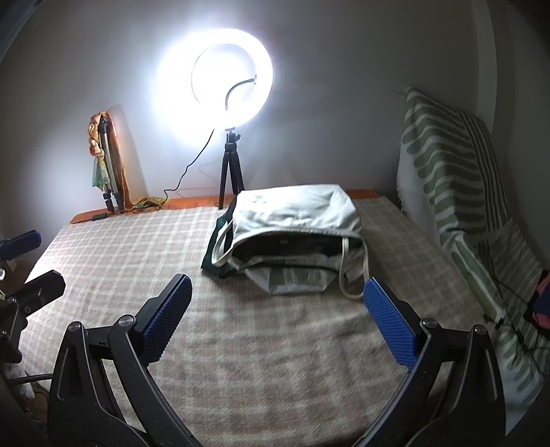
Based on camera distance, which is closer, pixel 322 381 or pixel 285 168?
pixel 322 381

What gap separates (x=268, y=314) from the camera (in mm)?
338

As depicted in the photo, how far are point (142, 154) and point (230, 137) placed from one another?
0.993ft

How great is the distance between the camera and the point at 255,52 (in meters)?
0.383

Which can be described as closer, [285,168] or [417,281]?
[417,281]

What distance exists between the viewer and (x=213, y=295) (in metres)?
0.363

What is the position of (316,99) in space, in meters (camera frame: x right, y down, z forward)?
(0.121, -0.351, 0.560)

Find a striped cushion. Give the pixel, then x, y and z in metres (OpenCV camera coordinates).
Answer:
[447, 165], at (0.552, -0.163, 0.502)

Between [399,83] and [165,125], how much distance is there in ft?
2.561

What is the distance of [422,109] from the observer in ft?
1.721

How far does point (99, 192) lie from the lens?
57.3 centimetres

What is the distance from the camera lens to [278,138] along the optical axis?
2.029ft

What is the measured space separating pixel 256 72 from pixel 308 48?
0.208 meters

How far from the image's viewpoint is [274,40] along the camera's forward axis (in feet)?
1.432

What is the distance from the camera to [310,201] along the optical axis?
0.462 m

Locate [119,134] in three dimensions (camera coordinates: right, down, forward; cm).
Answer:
(-49.2, -25.5, 49.2)

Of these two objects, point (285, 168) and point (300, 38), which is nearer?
point (300, 38)

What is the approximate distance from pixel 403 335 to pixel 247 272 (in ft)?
1.167
